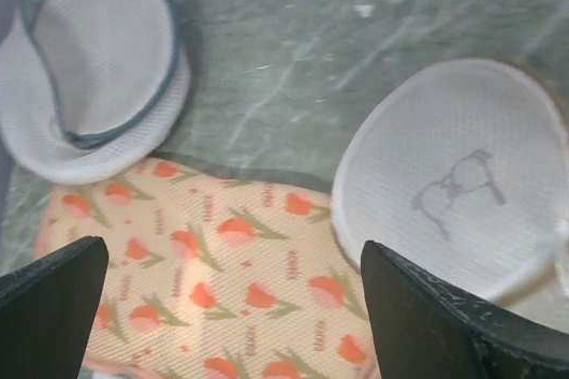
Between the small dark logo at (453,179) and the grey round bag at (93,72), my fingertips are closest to the small dark logo.
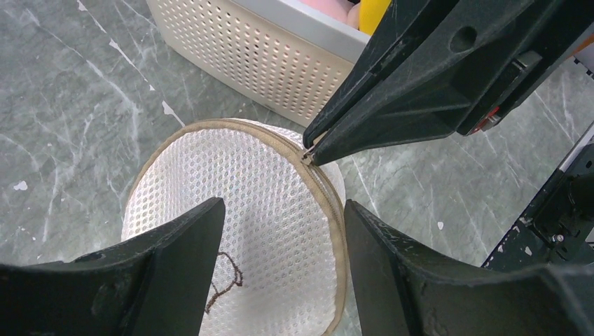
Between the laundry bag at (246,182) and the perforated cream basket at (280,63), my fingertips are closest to the laundry bag.
